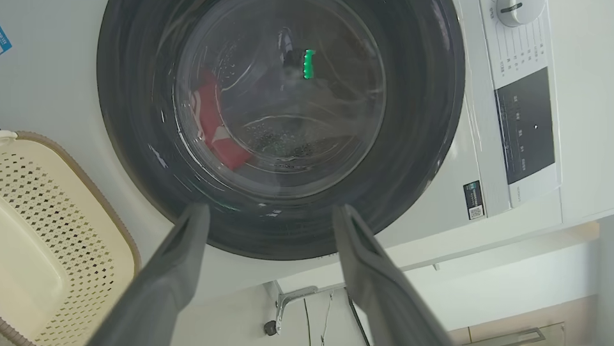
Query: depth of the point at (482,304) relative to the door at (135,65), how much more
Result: 2.891 m
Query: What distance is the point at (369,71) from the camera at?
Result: 0.435 m
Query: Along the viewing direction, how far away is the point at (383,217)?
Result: 0.448 m
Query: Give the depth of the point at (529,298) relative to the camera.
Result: 3.264 m
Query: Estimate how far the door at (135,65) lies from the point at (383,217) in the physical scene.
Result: 0.386 m
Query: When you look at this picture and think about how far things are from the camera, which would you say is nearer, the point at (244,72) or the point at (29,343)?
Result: The point at (29,343)
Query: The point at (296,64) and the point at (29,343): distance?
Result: 0.468 m
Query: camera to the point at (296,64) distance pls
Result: 0.460 m
